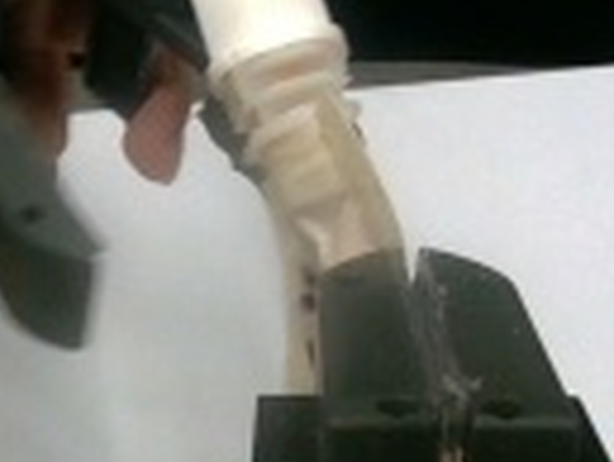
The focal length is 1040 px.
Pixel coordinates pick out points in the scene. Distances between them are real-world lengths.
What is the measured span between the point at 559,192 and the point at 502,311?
471mm

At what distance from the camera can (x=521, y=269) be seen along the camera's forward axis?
51.0 cm

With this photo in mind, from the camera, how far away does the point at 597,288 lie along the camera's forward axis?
0.502 m

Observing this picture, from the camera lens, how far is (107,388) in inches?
17.43

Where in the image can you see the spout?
[307,154]

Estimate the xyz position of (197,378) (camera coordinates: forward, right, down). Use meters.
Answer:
(0.448, -0.048, 0.065)

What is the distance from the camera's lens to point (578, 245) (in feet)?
1.725

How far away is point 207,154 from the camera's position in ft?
1.872

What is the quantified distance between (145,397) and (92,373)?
2.8 centimetres

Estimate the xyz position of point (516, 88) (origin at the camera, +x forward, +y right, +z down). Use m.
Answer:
(0.632, 0.126, -0.085)

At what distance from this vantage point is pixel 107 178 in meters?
0.550

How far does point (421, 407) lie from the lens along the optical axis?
0.082 meters

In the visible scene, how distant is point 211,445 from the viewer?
0.420 meters
